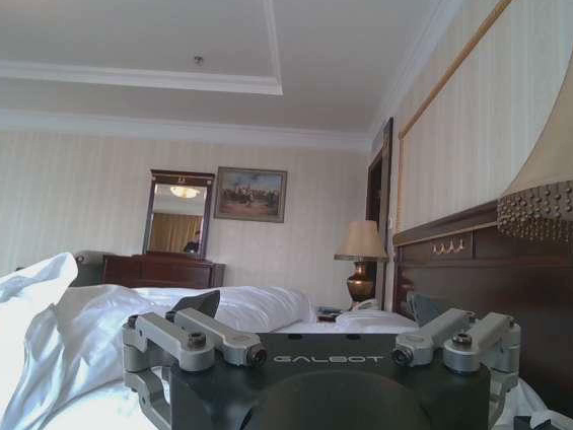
(1) Checking: how far is the rumpled duvet at column 37, row 337 from the point at column 11, row 222?
Solution: 462 cm
(2) depth from camera for the rumpled duvet at column 37, row 337
Solution: 92 cm
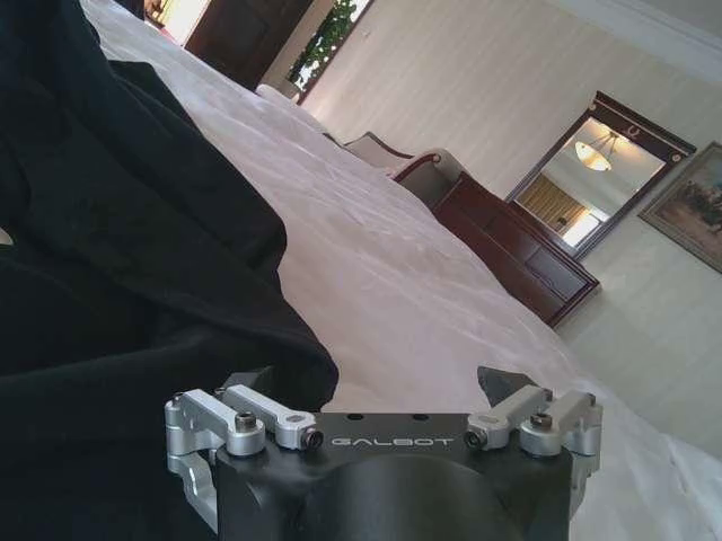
(3) Checking: how far is the black cloth at column 125, row 259 from the point at column 568, row 141?
Solution: 355 cm
(4) depth from camera for the black cloth at column 125, row 259
Solution: 23 cm
